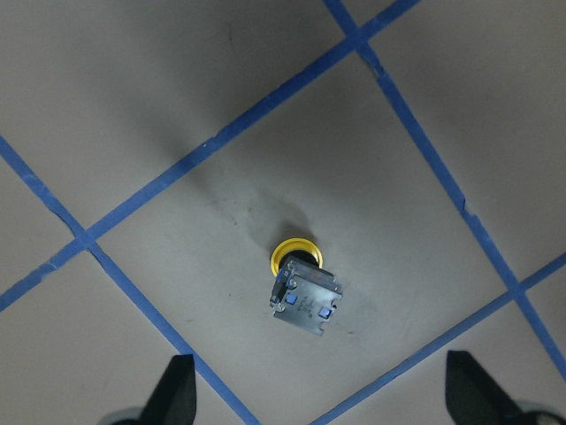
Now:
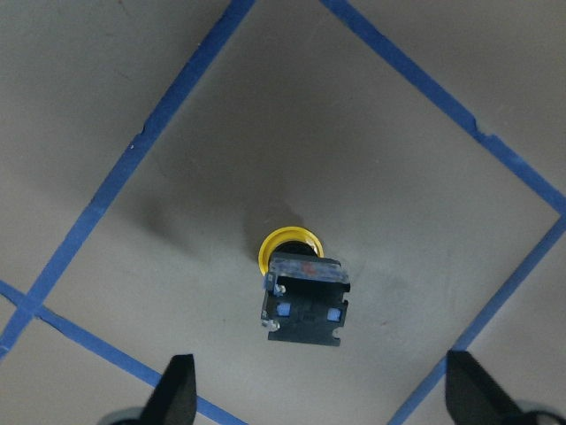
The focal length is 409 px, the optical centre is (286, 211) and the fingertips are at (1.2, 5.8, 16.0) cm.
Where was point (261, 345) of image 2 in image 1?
[252, 322]
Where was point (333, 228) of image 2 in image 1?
[335, 250]
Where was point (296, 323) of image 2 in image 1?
[296, 311]
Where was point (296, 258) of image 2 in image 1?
[307, 265]
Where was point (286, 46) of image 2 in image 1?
[341, 106]
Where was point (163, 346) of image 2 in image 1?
[177, 301]
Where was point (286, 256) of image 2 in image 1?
[300, 261]
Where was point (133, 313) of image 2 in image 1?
[163, 269]
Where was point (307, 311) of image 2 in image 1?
[307, 304]
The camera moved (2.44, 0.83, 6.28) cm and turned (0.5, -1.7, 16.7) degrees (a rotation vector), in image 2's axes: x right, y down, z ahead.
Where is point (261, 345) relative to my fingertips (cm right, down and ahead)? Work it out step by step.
In image 1: (252, 322)
Lens distortion: small
With the camera's turn undone = (252, 322) rotated by (-0.5, 1.7, -16.7) degrees = (298, 329)
Disparity in x = 298 - 261 = 37 px
Pixels from centre = 298 - 286 = 12 px
Depth = (focal length * move right - pixels from centre * move ahead) / disparity = (409 * 2.44 - 12 * 6.28) / 37 = (997.96 - 75.36) / 37 = 922.6 / 37 = 24.9 cm
Right of the camera = (x - centre x) * depth / focal length = (261 - 286) * 24.9 / 409 = -1.5 cm
Down from the camera = (y - centre y) * depth / focal length = (345 - 211) * 24.9 / 409 = 8.2 cm
From the fingertips = (right, down, depth) - fingertips = (-1.5, 8.2, 24.9) - (1.2, 5.8, 16.0) = (-2.7, 2.4, 8.9) cm
Would the fingertips close on that exact spot? no
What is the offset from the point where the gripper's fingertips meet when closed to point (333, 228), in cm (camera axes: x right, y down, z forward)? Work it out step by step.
In image 1: (335, 250)
Lens distortion: small
With the camera's turn undone = (335, 250) rotated by (-0.5, 1.7, -16.7) degrees = (357, 236)
Disparity in x = 357 - 333 = 24 px
Pixels from centre = 357 - 286 = 71 px
Depth = (focal length * move right - pixels from centre * move ahead) / disparity = (409 * 2.44 - 71 * 6.28) / 24 = (997.96 - 445.88) / 24 = 552.08 / 24 = 23.0 cm
Right of the camera = (x - centre x) * depth / focal length = (333 - 286) * 23.0 / 409 = 2.6 cm
Down from the camera = (y - centre y) * depth / focal length = (228 - 211) * 23.0 / 409 = 1.0 cm
From the fingertips = (right, down, depth) - fingertips = (2.6, 1.0, 23.0) - (1.2, 5.8, 16.0) = (1.4, -4.8, 7.0) cm
Would the fingertips close on that exact spot? no
